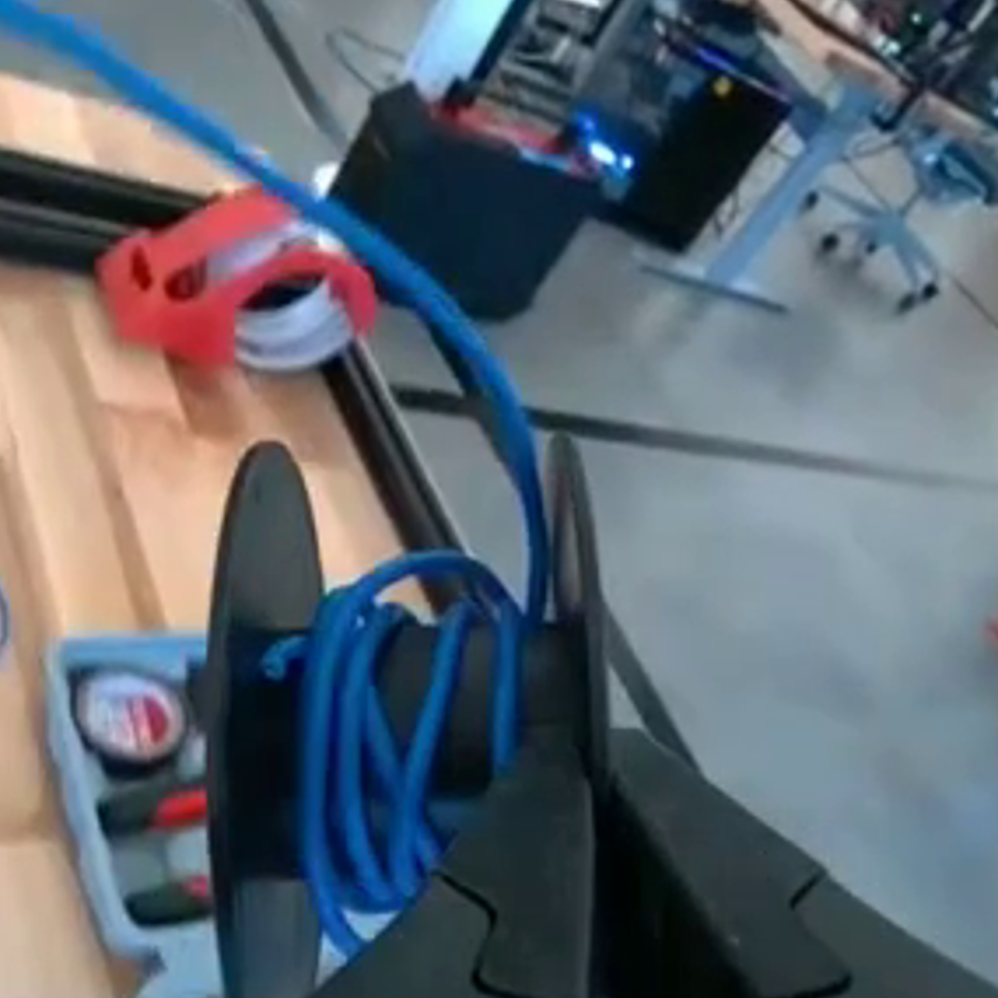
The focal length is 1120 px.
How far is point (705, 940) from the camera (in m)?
0.07
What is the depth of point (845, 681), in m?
2.38
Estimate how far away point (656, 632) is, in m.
2.14
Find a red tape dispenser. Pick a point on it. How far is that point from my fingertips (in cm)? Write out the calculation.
Where the fingertips would meet: pixel (594, 771), depth ≈ 10.9 cm
Red tape dispenser: pixel (225, 288), depth ≈ 57.1 cm
Ahead = object depth - fingertip depth = 57.1 - 10.9 = 46.2 cm
Right of the fingertips ≈ -14.3 cm
Down from the fingertips ≈ -16.7 cm
Total distance = sqrt(ahead^2 + right^2 + down^2) = sqrt(46.2^2 + (-14.3)^2 + (-16.7)^2) = 51.2 cm
